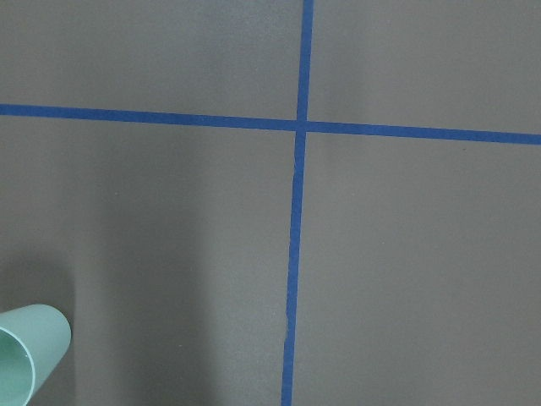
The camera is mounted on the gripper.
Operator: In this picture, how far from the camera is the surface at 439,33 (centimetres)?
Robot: 37 cm.
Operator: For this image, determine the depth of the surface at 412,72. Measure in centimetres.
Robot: 37 cm.
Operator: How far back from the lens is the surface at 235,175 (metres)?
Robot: 0.37 m.
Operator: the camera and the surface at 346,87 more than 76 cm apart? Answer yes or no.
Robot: No.
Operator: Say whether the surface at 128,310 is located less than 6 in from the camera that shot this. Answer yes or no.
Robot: No.
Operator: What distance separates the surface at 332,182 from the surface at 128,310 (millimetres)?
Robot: 228 mm.
